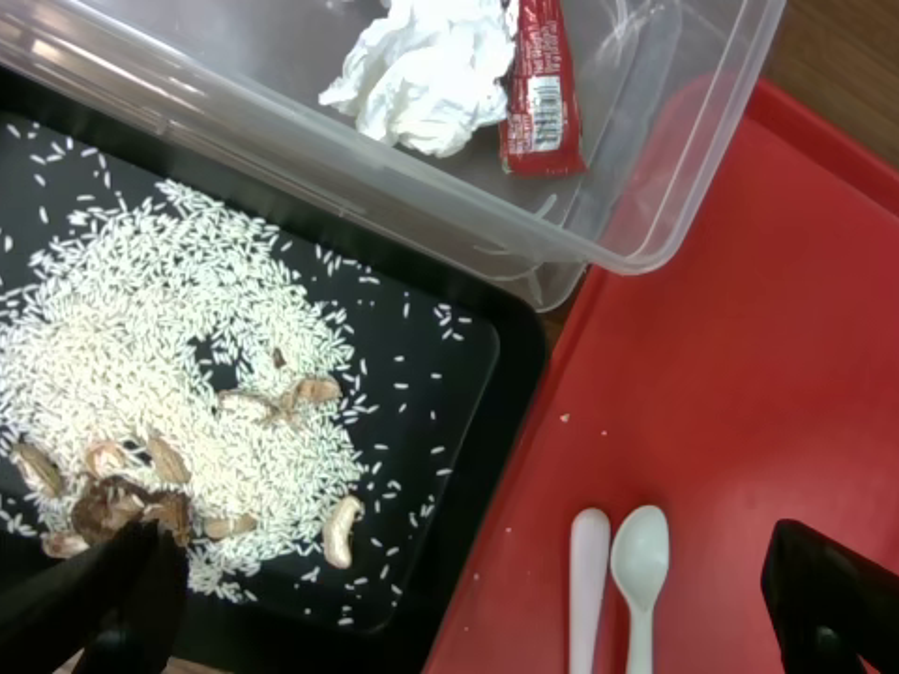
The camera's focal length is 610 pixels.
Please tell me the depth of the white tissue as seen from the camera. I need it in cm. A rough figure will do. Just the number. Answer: 26
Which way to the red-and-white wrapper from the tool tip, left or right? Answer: right
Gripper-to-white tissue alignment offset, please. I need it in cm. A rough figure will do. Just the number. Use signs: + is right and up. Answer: (-2, 6)
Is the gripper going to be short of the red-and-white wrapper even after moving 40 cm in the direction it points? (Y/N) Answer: N
